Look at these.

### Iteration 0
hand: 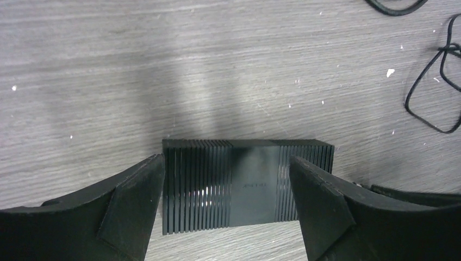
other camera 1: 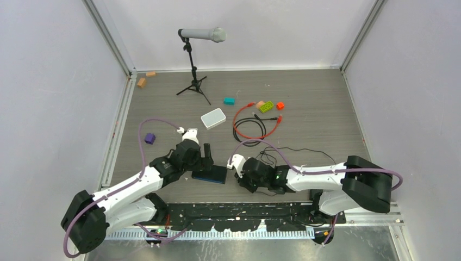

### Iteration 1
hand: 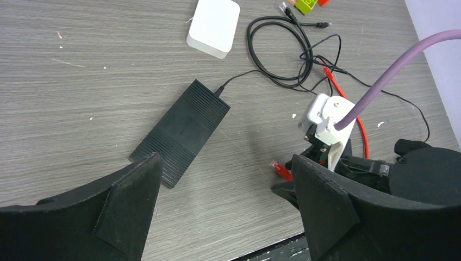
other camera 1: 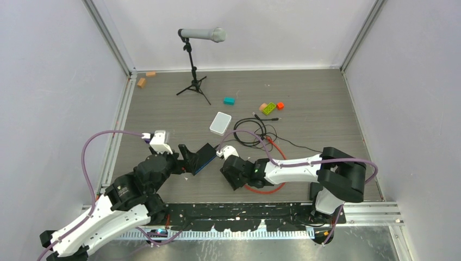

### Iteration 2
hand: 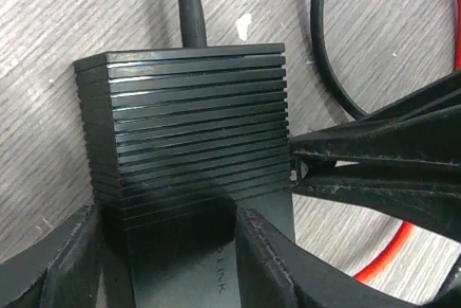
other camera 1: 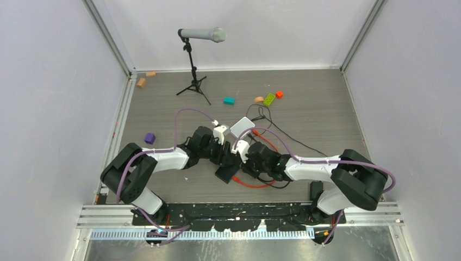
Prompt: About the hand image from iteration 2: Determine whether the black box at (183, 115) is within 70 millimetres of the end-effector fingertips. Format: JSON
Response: {"answer": true}

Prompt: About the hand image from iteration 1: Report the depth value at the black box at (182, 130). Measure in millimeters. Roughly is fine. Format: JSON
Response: {"answer_mm": 308}

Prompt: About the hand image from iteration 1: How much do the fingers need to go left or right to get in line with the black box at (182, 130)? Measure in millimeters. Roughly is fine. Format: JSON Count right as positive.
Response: {"right_mm": -60}

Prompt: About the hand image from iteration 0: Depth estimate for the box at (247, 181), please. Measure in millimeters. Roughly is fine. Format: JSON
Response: {"answer_mm": 180}

